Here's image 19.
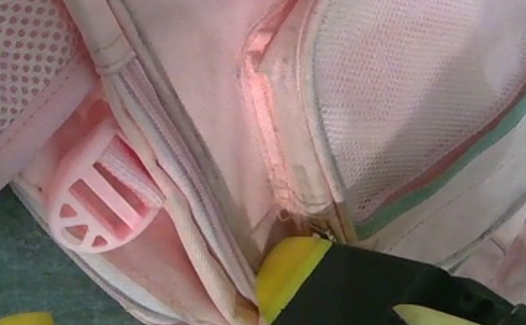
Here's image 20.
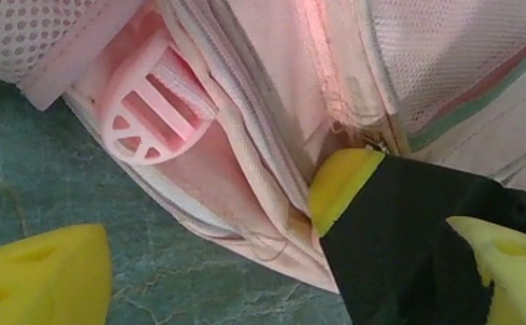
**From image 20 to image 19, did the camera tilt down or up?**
up

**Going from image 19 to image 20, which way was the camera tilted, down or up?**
down

